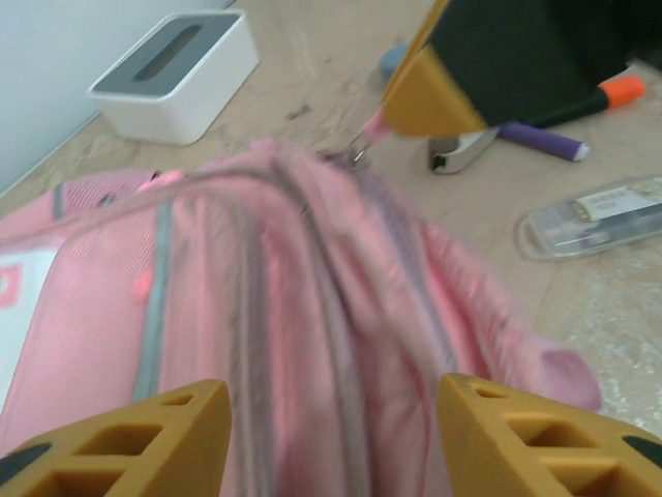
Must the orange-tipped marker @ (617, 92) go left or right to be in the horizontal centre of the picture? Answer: left
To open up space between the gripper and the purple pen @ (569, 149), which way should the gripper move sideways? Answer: left
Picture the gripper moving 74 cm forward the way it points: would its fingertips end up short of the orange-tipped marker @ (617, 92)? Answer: No
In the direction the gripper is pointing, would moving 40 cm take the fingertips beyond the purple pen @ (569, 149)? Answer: Yes
